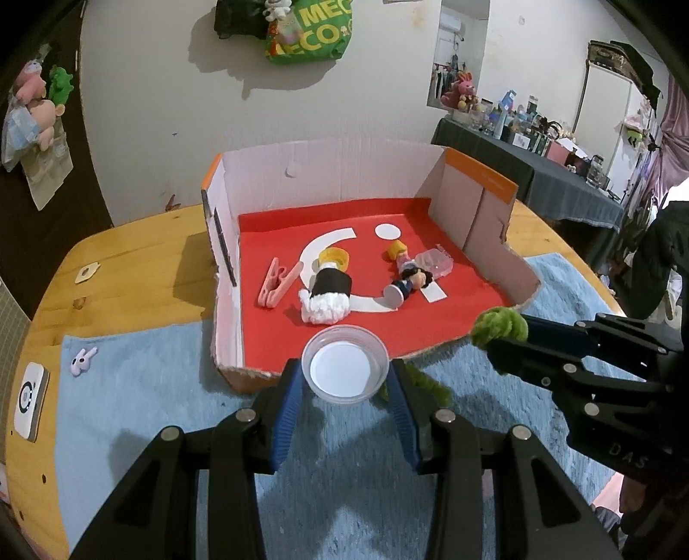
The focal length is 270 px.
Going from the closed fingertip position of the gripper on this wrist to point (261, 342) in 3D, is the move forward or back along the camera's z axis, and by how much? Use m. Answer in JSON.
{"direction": "forward", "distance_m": 0.070}

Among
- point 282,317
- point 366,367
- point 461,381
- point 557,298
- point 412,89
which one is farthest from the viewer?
point 412,89

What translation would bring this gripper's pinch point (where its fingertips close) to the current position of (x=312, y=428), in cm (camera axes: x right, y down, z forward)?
(-2.2, 5.3, 3.3)

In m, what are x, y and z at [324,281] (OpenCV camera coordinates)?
(-0.018, -0.015, 0.227)

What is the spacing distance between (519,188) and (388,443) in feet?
3.131

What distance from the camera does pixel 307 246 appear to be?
28.9 cm

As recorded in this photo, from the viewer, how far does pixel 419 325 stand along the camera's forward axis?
0.220 m

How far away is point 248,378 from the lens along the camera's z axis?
15.1 cm

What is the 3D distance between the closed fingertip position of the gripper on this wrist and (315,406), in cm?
6.3

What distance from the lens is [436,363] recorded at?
20.2cm

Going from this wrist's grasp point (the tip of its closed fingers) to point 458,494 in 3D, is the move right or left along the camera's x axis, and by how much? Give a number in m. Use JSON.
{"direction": "right", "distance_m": 0.027}

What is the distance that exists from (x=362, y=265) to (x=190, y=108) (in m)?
1.184

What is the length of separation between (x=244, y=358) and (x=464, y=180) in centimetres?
30.2

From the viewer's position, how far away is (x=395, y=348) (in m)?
0.202

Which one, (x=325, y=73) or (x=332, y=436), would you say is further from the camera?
(x=325, y=73)

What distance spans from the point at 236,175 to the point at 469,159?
26.4 cm

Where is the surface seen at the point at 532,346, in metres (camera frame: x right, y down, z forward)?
(0.092, 0.023, 0.105)

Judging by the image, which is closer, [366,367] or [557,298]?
[366,367]

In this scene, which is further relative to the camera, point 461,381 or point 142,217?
point 142,217

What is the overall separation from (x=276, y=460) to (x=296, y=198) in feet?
0.922

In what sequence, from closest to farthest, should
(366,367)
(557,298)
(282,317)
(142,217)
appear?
(366,367) < (282,317) < (557,298) < (142,217)

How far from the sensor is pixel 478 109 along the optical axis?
0.927 meters

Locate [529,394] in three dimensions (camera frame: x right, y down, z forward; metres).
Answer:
(0.163, 0.084, 0.180)

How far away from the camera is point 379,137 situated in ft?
3.702

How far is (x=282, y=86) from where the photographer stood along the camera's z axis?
0.848m

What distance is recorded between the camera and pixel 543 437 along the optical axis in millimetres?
151
